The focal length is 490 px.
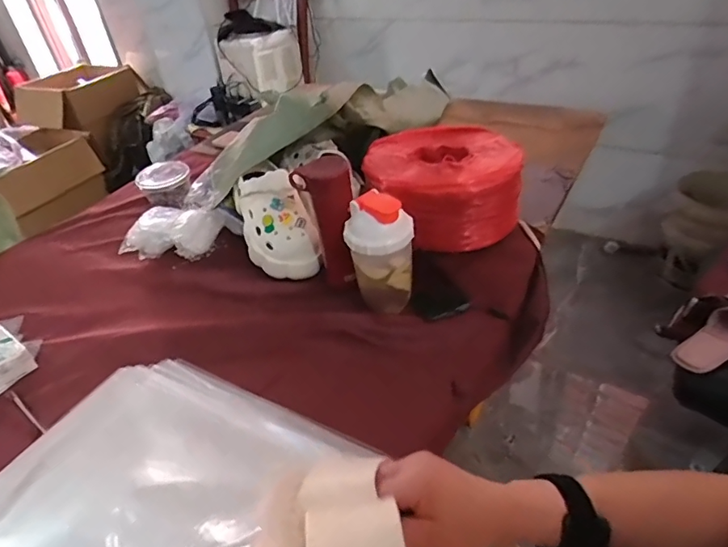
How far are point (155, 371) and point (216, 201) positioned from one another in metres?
0.42

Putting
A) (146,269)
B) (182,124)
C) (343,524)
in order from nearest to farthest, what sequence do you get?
(343,524)
(146,269)
(182,124)

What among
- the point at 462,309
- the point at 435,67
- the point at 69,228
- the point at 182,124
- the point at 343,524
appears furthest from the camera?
the point at 182,124

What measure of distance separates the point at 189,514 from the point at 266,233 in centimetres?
46.9

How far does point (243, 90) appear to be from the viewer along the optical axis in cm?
229.2

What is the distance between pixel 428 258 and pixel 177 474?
1.739 feet

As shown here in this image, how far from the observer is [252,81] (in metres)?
2.26

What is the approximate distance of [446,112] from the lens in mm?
1525

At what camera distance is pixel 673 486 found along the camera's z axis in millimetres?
417

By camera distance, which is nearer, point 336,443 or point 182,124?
point 336,443

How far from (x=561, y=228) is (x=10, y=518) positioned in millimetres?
2308

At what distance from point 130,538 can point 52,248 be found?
0.78 meters

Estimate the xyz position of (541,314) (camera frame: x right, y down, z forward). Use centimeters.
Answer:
(31.9, 7.3, 87.7)

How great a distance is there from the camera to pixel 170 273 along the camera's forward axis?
36.67 inches

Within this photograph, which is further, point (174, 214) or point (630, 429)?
point (630, 429)

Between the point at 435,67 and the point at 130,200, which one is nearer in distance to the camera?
the point at 130,200

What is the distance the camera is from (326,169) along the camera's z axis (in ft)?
2.29

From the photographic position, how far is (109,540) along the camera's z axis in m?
0.51

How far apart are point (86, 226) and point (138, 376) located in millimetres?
659

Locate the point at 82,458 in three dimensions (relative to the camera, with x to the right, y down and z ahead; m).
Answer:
(-0.347, 0.228, 0.596)

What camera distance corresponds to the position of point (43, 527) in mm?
524

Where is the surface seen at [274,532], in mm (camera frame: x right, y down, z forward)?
(-74, 214, 402)

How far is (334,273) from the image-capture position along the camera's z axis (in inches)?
32.40
